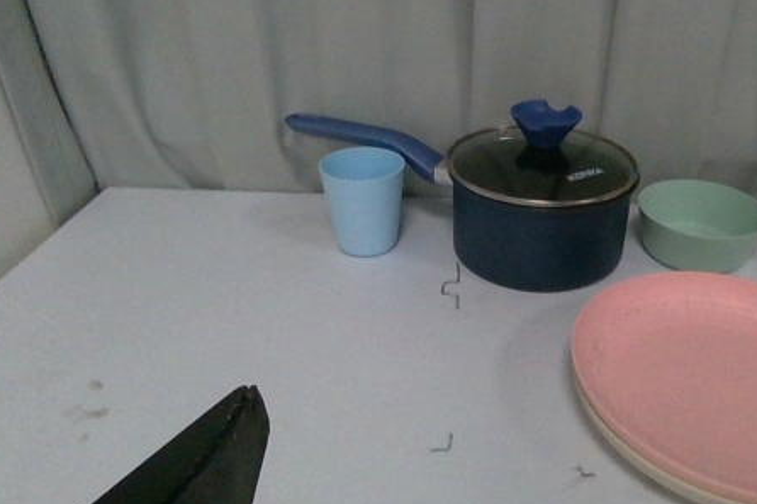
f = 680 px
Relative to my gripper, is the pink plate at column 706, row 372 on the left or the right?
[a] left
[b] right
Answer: [b]
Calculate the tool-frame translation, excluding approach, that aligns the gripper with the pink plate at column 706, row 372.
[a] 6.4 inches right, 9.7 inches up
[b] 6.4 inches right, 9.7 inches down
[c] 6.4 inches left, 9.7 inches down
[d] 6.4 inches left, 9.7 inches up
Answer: [b]
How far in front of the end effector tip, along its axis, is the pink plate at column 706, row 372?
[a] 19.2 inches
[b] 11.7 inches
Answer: [b]
